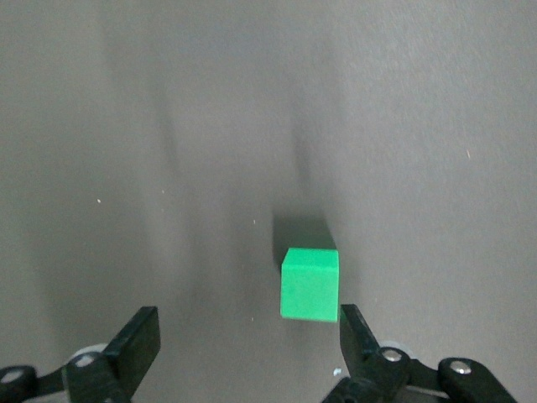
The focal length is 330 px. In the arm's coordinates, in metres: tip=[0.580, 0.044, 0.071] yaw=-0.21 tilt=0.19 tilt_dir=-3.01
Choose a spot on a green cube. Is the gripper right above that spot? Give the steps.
Green cube: at (310, 270)
Where the gripper would land: (274, 275)
Offset right in the picture ~ 0.028 m
Offset up in the picture ~ 0.016 m
Picture right, in the arm's axes = (cos(yaw), sin(yaw)) = (cos(-0.21), sin(-0.21)) = (0.978, -0.208)
Picture up, in the arm's axes = (-sin(yaw), cos(yaw)) = (0.208, 0.978)
Move = offset right * picture right + offset up * picture up = 0.028 * (0.978, -0.208) + 0.016 * (0.208, 0.978) = (0.031, 0.010) m
Goal = tip + move = (0.580, 0.044) + (0.031, 0.010) = (0.611, 0.054) m
Length of the move = sqrt(0.031**2 + 0.010**2) = 0.033 m
Lined up (within 0.02 m)? 0.033 >= 0.02, so no
